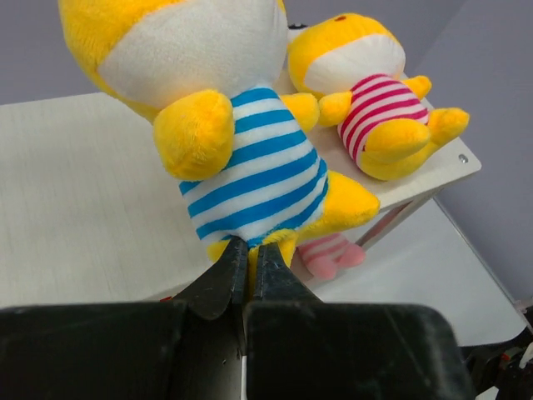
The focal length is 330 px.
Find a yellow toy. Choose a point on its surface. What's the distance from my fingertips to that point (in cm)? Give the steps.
Where the fingertips would meet: pixel (256, 240), depth ~ 14.9 cm
Yellow toy: pixel (346, 60), depth ~ 29.0 cm
Forward = object depth - fingertip depth = 29.0 - 14.9 = 14.1 cm
Right of the fingertips ~ 7.6 cm
Down from the fingertips ~ -14.5 cm
Straight-line distance = sqrt(forward**2 + right**2 + down**2) = sqrt(14.1**2 + 7.6**2 + (-14.5)**2) = 21.6 cm
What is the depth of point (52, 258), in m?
0.216
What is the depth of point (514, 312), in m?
0.697
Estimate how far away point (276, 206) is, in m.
0.133
